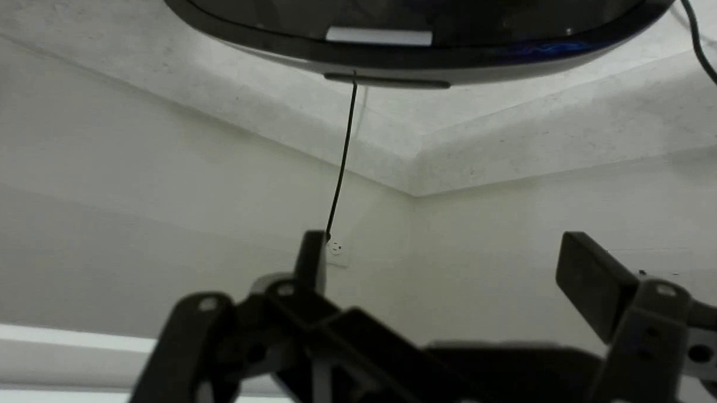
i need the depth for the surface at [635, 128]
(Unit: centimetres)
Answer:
66.9 cm.
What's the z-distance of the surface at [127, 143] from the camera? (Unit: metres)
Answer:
0.678 m.
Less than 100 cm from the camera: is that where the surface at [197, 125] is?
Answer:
Yes.
